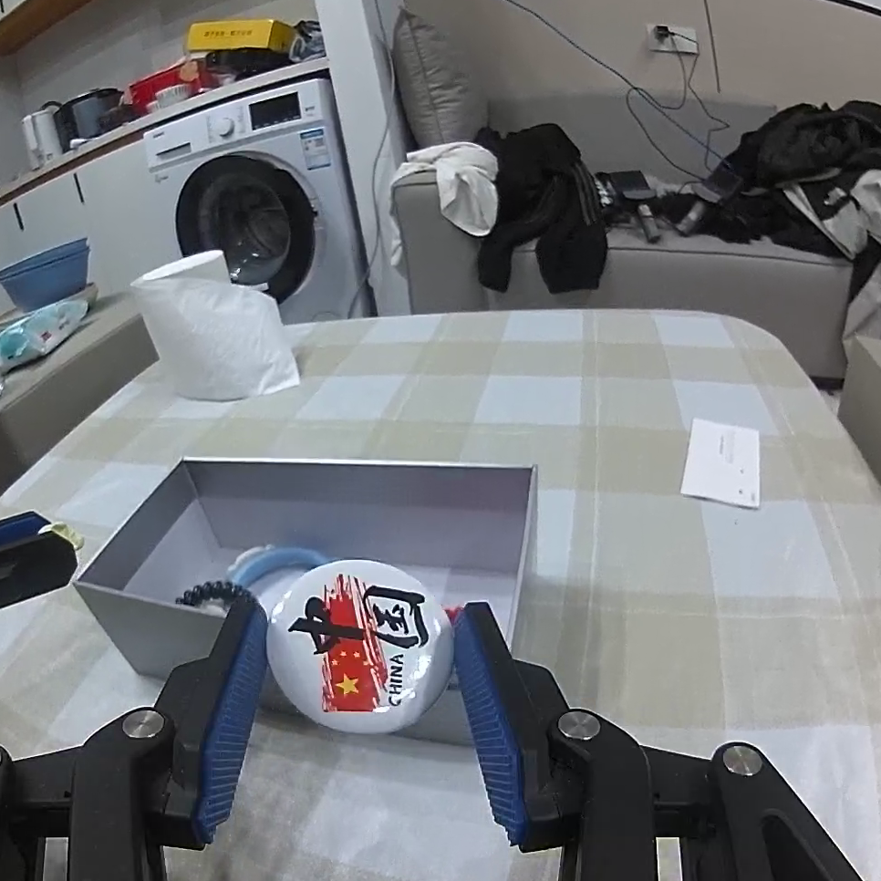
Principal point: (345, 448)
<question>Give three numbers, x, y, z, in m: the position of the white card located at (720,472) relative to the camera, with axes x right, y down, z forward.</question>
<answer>0.212, 0.001, 0.288</answer>
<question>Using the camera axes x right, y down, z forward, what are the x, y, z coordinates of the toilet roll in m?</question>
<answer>-0.132, -0.120, 0.484</answer>
